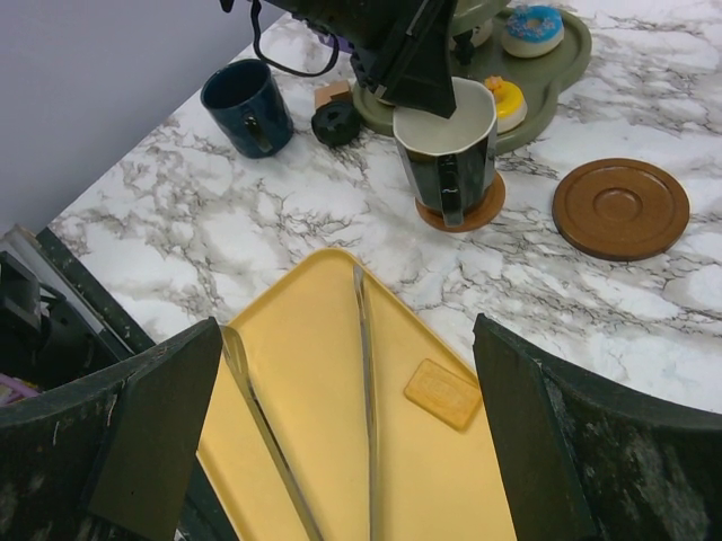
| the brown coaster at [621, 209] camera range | 15.6 inches |
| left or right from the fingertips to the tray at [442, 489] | right |
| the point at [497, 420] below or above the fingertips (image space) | below |
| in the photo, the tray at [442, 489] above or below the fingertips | below |
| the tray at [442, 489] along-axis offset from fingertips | 0.2 inches |
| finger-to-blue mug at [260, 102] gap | 16.9 inches |
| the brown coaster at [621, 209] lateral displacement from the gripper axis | 9.4 inches to the right |
